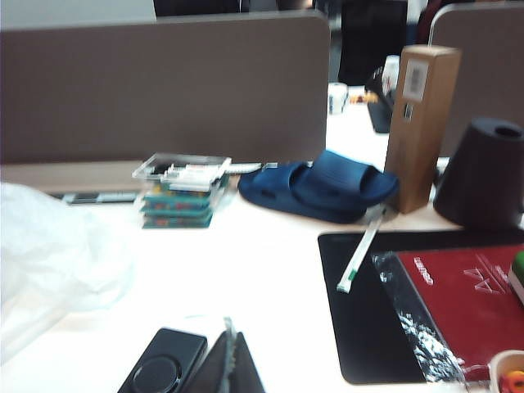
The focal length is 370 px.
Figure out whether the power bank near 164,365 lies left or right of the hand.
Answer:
I'd say left.
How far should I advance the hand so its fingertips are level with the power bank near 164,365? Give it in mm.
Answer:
About 202 millimetres along the axis.
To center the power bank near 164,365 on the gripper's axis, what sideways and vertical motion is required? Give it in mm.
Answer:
The gripper should go 114 millimetres to the left and 313 millimetres down.
